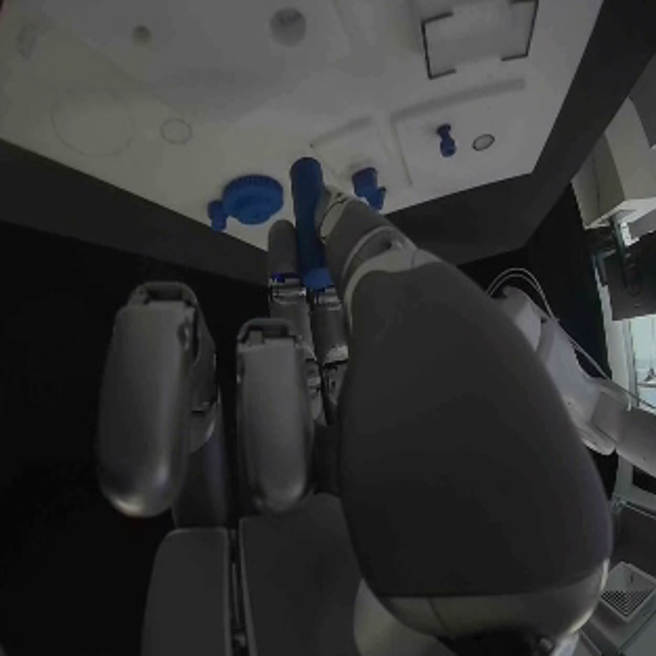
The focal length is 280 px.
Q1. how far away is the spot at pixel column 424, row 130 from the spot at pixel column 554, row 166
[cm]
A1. Best guess: 23.0 cm.

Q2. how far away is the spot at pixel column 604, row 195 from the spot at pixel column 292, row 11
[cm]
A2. Best guess: 178.3 cm.

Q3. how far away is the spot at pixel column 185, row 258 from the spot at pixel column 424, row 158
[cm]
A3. Best guess: 33.3 cm.

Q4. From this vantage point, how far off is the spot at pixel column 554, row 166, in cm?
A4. 26.8 cm.

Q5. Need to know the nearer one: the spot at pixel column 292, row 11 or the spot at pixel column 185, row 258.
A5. The spot at pixel column 292, row 11, I think.

